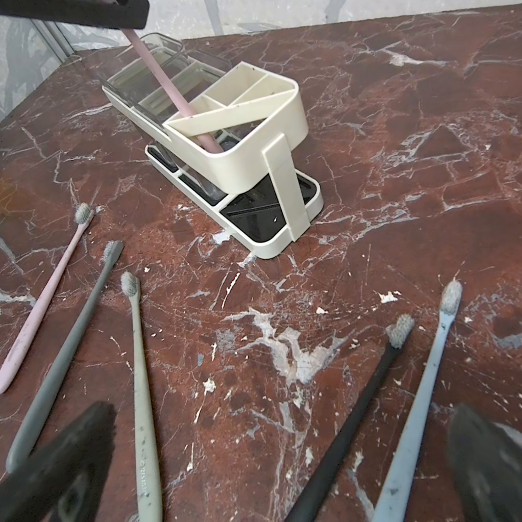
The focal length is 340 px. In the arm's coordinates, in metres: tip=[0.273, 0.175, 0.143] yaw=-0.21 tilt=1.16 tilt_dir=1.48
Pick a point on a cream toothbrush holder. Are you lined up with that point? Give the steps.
Cream toothbrush holder: at (277, 130)
Going straight down, the gripper lands at: (339, 469)
Offset right in the picture ≈ -0.011 m
Offset up in the picture ≈ 0.167 m
Picture right, in the arm's axes = (cos(yaw), sin(yaw)) = (cos(-0.21), sin(-0.21)) = (0.978, -0.208)
Picture up, in the arm's axes = (-sin(yaw), cos(yaw)) = (0.208, 0.978)
Move = offset right × picture right + offset up × picture up = -0.011 × (0.978, -0.208) + 0.167 × (0.208, 0.978) = (0.024, 0.166) m
Goal = tip + move = (0.273, 0.175) + (0.024, 0.166) = (0.297, 0.341) m
Distance to move = √(0.024² + 0.166²) = 0.168 m
Lined up (within 0.02 m)? 0.168 ≥ 0.02, so no
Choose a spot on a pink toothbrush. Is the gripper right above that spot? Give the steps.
Pink toothbrush: at (175, 96)
Going straight down, the gripper lands at: (339, 469)
Offset right in the picture ≈ -0.078 m
Offset up in the picture ≈ 0.193 m
Picture right, in the arm's axes = (cos(yaw), sin(yaw)) = (cos(-0.21), sin(-0.21)) = (0.978, -0.208)
Picture up, in the arm's axes = (-sin(yaw), cos(yaw)) = (0.208, 0.978)
Move = offset right × picture right + offset up × picture up = -0.078 × (0.978, -0.208) + 0.193 × (0.208, 0.978) = (-0.036, 0.205) m
Goal = tip + move = (0.273, 0.175) + (-0.036, 0.205) = (0.237, 0.380) m
Distance to move = √((-0.036)² + 0.205²) = 0.208 m
Lined up (within 0.02 m)? 0.208 ≥ 0.02, so no
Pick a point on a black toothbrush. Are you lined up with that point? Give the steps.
Black toothbrush: at (355, 416)
Going straight down, the gripper lands at: (339, 469)
Offset right in the picture ≈ 0.012 m
Offset up in the picture ≈ 0.026 m
Picture right, in the arm's axes = (cos(yaw), sin(yaw)) = (cos(-0.21), sin(-0.21)) = (0.978, -0.208)
Picture up, in the arm's axes = (-sin(yaw), cos(yaw)) = (0.208, 0.978)
Move = offset right × picture right + offset up × picture up = 0.012 × (0.978, -0.208) + 0.026 × (0.208, 0.978) = (0.017, 0.023) m
Goal = tip + move = (0.273, 0.175) + (0.017, 0.023) = (0.290, 0.198) m
Distance to move = √(0.017² + 0.023²) = 0.029 m
Lined up (within 0.02 m)? 0.029 ≥ 0.02, so no
